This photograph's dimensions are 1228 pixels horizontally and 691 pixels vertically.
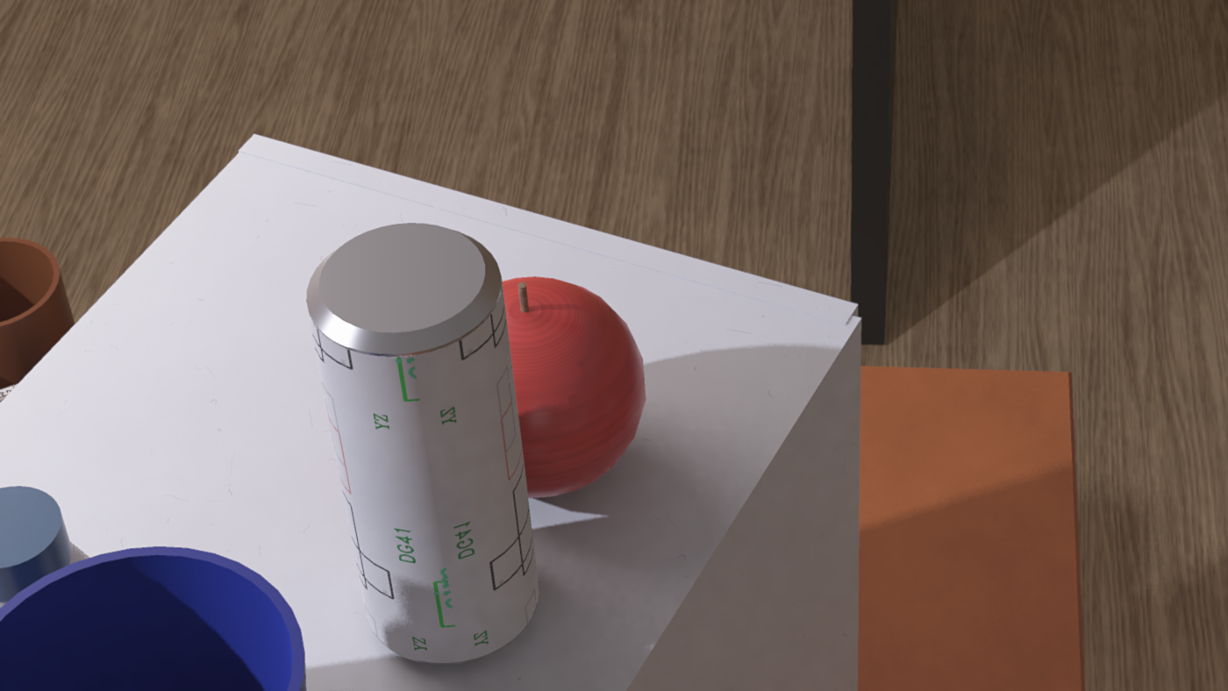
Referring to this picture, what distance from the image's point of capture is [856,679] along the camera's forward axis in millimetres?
972

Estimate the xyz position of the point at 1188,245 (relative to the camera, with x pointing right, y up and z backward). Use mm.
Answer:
(595, 104, -2579)

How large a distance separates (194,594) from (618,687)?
0.15 m

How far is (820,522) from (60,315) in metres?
0.54

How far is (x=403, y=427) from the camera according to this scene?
67.1cm

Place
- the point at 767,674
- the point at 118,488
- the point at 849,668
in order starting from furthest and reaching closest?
the point at 849,668 > the point at 767,674 > the point at 118,488

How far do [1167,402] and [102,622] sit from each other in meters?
1.89

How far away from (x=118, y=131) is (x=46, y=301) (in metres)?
1.62

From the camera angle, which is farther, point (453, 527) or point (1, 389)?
point (1, 389)

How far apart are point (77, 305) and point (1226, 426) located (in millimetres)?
1180

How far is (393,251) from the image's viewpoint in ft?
2.22

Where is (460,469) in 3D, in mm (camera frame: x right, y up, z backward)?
(-42, -34, -686)

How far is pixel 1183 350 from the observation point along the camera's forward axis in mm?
2463

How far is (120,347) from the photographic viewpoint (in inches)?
33.72

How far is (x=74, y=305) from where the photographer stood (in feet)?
8.58

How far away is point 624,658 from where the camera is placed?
74.1 centimetres

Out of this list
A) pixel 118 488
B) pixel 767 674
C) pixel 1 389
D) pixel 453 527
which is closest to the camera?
pixel 453 527

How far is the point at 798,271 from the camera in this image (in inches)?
101.77

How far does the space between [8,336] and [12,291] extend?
0.07 metres

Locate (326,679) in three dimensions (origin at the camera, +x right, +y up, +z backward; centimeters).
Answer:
(-8.6, -10.0, -74.2)

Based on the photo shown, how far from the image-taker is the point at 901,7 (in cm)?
292.0
